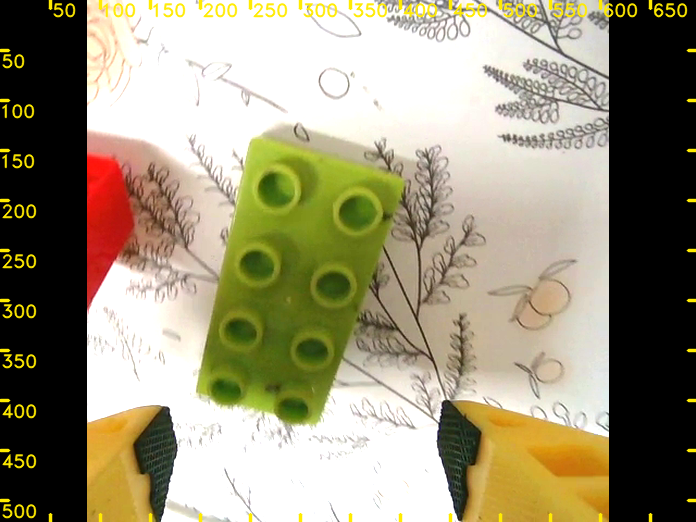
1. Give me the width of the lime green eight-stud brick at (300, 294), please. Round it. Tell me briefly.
3 cm, roughly.
